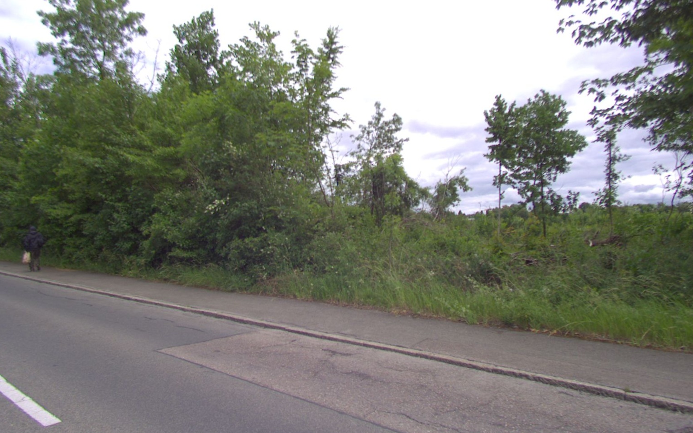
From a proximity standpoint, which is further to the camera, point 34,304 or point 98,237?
point 98,237

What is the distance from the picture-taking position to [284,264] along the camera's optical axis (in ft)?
34.8

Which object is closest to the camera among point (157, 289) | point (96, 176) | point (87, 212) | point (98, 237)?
point (157, 289)

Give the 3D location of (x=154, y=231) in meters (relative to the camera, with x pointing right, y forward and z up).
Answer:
(-6.25, 14.45, -0.49)

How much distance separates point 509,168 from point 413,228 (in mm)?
6474

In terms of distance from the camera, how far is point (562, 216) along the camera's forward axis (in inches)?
999

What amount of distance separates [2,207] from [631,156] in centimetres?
3116

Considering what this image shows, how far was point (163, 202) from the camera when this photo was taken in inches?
553

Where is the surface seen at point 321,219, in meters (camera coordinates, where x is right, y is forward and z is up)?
(-0.62, 11.18, -0.08)

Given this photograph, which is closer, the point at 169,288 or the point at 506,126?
the point at 169,288

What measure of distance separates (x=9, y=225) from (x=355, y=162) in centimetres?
1812

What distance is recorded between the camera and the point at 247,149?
471 inches

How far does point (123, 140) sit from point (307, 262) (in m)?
9.43

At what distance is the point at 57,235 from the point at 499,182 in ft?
73.3

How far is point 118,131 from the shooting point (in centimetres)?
1551

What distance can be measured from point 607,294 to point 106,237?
47.9ft

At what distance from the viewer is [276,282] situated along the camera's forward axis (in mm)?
10130

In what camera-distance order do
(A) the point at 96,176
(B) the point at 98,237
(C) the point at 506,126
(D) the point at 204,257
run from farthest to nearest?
(C) the point at 506,126
(B) the point at 98,237
(A) the point at 96,176
(D) the point at 204,257

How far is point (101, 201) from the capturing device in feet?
56.0

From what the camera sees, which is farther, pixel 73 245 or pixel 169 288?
pixel 73 245

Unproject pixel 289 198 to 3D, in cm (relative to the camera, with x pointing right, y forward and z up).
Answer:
(-151, 1177, 46)

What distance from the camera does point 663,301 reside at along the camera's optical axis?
6.45m

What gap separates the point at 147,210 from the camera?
14154 millimetres
